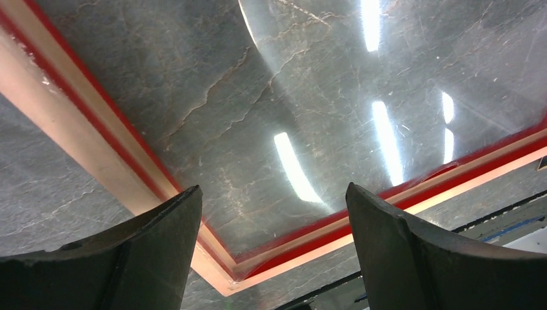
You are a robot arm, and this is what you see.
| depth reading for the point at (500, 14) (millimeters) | 159 |
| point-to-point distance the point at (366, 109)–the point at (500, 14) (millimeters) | 91 |
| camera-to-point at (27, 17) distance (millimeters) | 90 |
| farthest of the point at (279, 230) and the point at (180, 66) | point at (279, 230) |
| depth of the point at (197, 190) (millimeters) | 140 |
